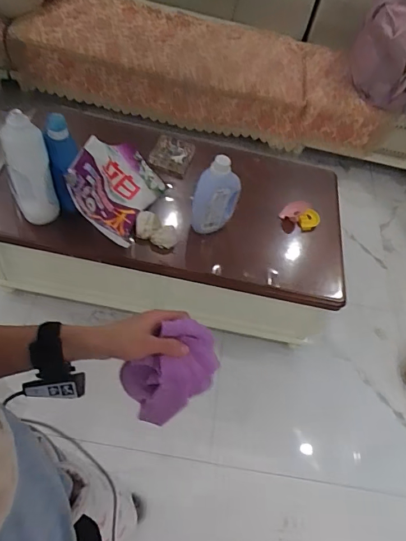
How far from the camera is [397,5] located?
6.150ft

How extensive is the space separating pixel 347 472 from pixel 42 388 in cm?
134.0

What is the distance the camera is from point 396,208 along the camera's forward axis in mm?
2264

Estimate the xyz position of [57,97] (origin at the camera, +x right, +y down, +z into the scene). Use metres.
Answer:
(-0.777, -0.926, 2.230)

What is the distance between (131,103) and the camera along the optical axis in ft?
7.379

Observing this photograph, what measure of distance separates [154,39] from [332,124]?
999 millimetres

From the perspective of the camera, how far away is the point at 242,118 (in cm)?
213.1

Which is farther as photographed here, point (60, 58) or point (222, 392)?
point (60, 58)

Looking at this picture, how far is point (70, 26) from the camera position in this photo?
7.084ft

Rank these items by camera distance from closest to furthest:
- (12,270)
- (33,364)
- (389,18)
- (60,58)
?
(33,364), (12,270), (389,18), (60,58)

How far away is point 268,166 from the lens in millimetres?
1667

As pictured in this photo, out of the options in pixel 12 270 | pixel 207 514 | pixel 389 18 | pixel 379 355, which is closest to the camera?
pixel 207 514

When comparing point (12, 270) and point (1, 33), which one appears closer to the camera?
point (12, 270)

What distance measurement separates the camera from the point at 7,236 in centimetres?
133.9

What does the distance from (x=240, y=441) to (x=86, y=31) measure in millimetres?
2129

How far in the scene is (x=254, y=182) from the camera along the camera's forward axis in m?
1.746

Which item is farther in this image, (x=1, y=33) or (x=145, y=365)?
(x=1, y=33)

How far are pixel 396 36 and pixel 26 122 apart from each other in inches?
66.04

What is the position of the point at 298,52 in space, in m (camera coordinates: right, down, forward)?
(0.491, -1.125, 2.157)

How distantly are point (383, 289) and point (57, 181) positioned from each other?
153.6 cm

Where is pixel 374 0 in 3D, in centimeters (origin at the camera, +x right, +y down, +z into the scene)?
(80.6, -127.1, 196.6)

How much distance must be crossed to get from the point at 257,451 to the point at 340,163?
63.83 inches

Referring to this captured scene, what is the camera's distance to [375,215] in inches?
88.22
